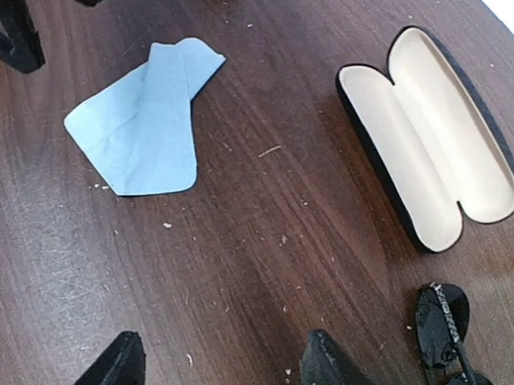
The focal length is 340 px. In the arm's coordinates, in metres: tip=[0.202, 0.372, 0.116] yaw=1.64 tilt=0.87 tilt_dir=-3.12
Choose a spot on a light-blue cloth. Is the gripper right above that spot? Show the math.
Light-blue cloth: at (132, 130)
Where the gripper would land: (214, 335)
Offset right in the picture ≈ -0.059 m
Offset up in the picture ≈ 0.140 m
Picture right, in the arm's axes = (cos(yaw), sin(yaw)) = (cos(1.64), sin(1.64)) = (-0.069, 0.998)
Picture up, in the arm's axes = (-sin(yaw), cos(yaw)) = (-0.998, -0.069)
Move = offset right × picture right + offset up × picture up = -0.059 × (-0.069, 0.998) + 0.140 × (-0.998, -0.069) = (-0.136, -0.069) m
Target = tip + move = (0.202, 0.372) + (-0.136, -0.069) = (0.066, 0.303) m
Length of the move = √((-0.136)² + (-0.069)²) = 0.153 m
Lined up (within 0.02 m)? 0.153 ≥ 0.02, so no
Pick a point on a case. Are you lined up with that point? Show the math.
Case: at (443, 165)
Where the gripper would land: (214, 335)
Offset right in the picture ≈ 0.178 m
Offset up in the picture ≈ 0.105 m
Picture right, in the arm's axes = (cos(yaw), sin(yaw)) = (cos(1.64), sin(1.64)) = (-0.069, 0.998)
Picture up, in the arm's axes = (-sin(yaw), cos(yaw)) = (-0.998, -0.069)
Move = offset right × picture right + offset up × picture up = 0.178 × (-0.069, 0.998) + 0.105 × (-0.998, -0.069) = (-0.117, 0.170) m
Target = tip + move = (0.202, 0.372) + (-0.117, 0.170) = (0.085, 0.542) m
Length of the move = √((-0.117)² + 0.170²) = 0.206 m
Lined up (within 0.02 m)? 0.206 ≥ 0.02, so no
